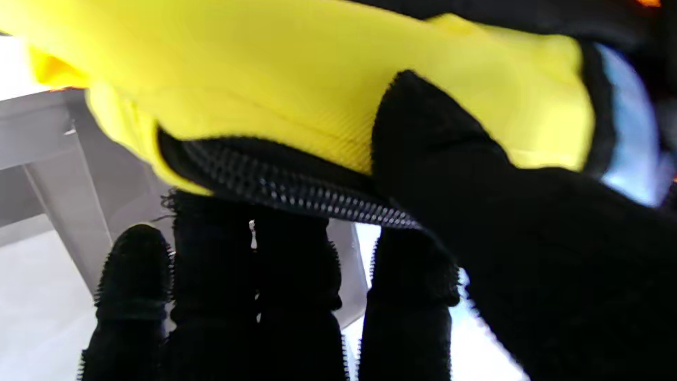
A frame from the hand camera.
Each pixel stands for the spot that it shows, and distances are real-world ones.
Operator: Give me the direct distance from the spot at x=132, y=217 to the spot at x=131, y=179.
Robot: 1.8 inches
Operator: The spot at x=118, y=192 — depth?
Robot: 17.5 inches
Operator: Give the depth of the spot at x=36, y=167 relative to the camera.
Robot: 16.1 inches
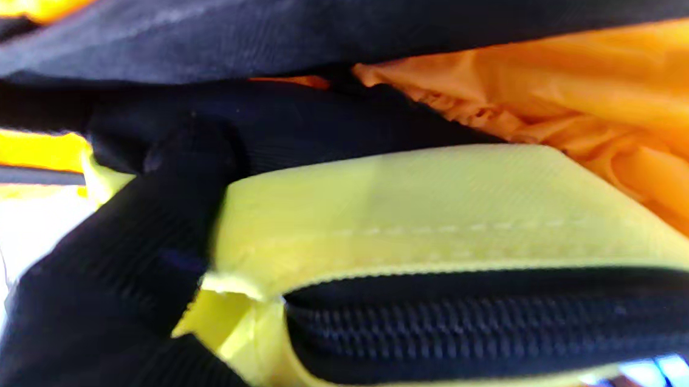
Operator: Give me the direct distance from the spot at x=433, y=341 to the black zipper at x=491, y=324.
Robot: 0.4 inches
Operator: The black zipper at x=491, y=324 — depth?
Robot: 2.3 inches
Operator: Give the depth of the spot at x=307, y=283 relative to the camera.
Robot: 2.5 inches
